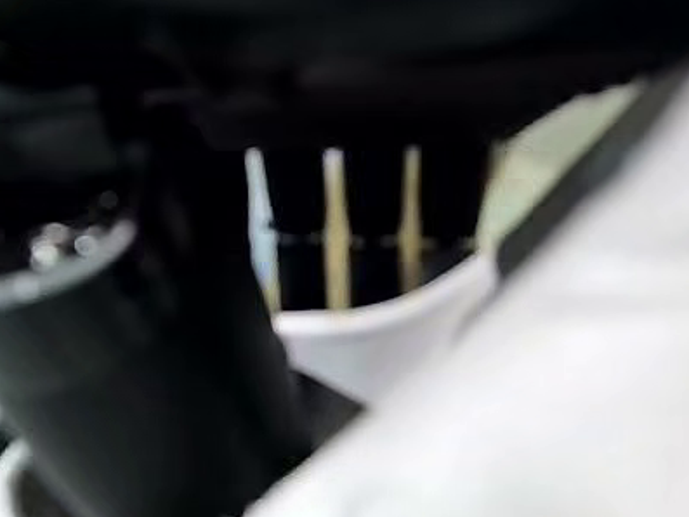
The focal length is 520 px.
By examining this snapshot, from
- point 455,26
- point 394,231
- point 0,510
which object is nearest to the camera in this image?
point 455,26

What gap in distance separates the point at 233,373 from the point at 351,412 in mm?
66

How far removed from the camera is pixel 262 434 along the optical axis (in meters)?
0.072

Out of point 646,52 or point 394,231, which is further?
point 394,231

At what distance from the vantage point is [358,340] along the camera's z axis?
12.4cm

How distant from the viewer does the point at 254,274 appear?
0.068 m

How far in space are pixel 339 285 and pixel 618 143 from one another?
71mm

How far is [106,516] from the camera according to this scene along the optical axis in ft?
0.228

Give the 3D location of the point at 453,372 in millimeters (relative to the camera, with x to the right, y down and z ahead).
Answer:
(13, 14, 63)

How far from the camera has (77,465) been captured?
0.208 ft

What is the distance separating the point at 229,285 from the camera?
6.3cm

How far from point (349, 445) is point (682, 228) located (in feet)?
0.159

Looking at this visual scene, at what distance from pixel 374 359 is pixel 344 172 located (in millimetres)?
45

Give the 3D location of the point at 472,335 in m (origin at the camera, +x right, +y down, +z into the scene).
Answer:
(0.017, 0.010, 0.068)

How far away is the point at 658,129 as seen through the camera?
78 mm

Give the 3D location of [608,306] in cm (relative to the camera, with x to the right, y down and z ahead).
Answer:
(3.0, 0.5, 5.9)

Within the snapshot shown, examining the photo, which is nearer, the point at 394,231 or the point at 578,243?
the point at 578,243

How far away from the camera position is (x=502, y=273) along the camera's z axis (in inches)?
6.83

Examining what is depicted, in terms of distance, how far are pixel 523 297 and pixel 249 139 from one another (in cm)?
3.9

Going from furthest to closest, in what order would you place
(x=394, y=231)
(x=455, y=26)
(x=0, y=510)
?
(x=394, y=231), (x=0, y=510), (x=455, y=26)

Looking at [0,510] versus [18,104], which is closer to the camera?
[18,104]

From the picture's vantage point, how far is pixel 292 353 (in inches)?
4.92

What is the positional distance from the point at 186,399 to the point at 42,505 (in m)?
0.040
